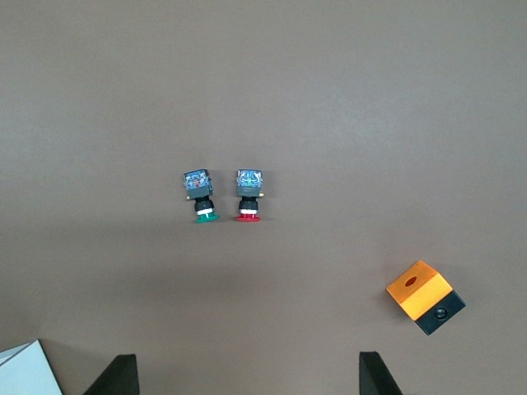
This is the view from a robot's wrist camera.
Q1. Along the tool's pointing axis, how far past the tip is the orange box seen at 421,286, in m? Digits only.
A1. 0.36

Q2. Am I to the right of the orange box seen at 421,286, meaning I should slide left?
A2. No.

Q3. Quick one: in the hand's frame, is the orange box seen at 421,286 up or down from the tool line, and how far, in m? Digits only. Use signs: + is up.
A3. -0.07

